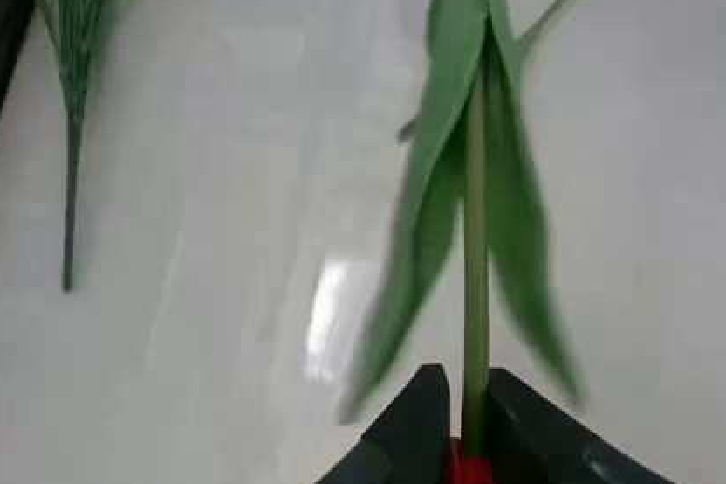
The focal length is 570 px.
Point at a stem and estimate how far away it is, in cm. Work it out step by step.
Position in the image: (475, 264)
Edge pixels: (475, 455), (478, 70)
Size in pixels = √((478 − 475)² + (455 − 70)²) = 385 px
True size ≈ 7.0 cm
Depth = focal length × true size / size in pixels = 570 × 7.0 / 385 = 10.4 cm
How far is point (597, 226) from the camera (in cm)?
32.9
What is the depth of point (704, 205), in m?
0.329
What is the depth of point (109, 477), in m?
0.321
